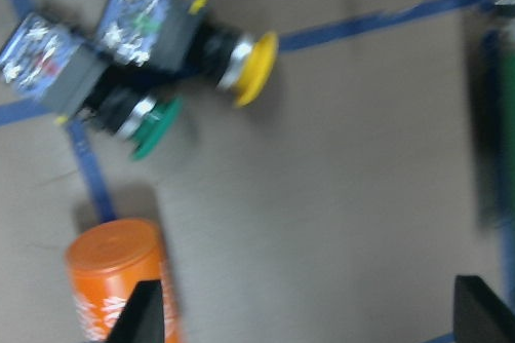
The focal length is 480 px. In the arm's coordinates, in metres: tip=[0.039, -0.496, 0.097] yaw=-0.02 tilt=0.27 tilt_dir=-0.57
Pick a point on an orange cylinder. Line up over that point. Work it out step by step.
Orange cylinder: pixel (119, 254)
Going straight down, the gripper lands at: (242, 167)
Offset right in the image ~ -0.068 m
Offset up in the image ~ -0.027 m
Image right, in the arm's axes = (cos(yaw), sin(yaw)) = (cos(-0.02), sin(-0.02)) = (1.000, -0.020)
Image up, in the arm's axes = (-sin(yaw), cos(yaw)) = (0.020, 1.000)
Move = offset right * image right + offset up * image up = -0.068 * (1.000, -0.020) + (-0.027) * (0.020, 1.000) = (-0.069, -0.026) m
New position = tip + move = (0.039, -0.496) + (-0.069, -0.026) = (-0.030, -0.522) m
Distance to move = sqrt((-0.069)**2 + (-0.026)**2) = 0.074 m
Lined up to begin with (within 0.02 m)? 0.074 >= 0.02, so no
